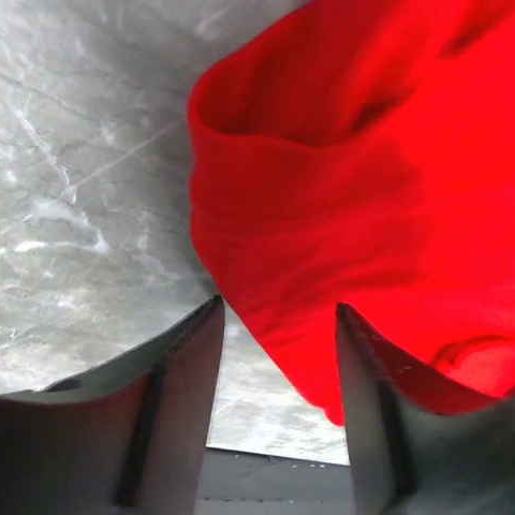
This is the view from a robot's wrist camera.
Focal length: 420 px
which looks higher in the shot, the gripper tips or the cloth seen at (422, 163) In the shot, the cloth seen at (422, 163) appears higher than the gripper tips.
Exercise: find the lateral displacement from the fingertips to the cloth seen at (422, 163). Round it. I'd say 4 cm to the right.
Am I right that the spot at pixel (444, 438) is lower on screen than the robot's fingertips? Yes.
